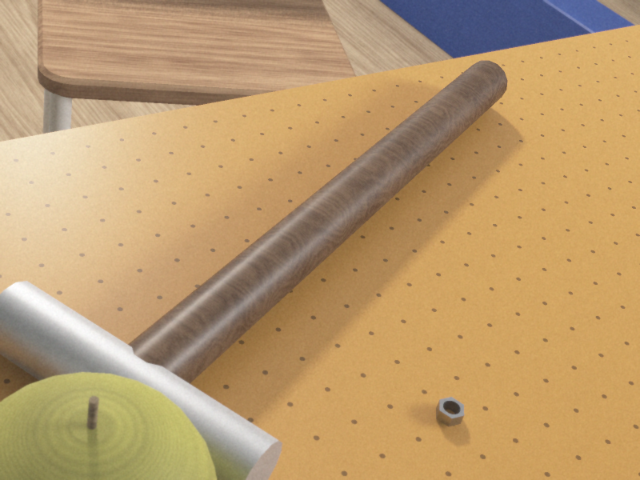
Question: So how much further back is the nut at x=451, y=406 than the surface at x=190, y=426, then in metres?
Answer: 0.104 metres

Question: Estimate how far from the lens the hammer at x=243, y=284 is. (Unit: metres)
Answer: 0.376 metres

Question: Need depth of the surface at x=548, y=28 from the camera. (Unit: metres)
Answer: 2.265 metres

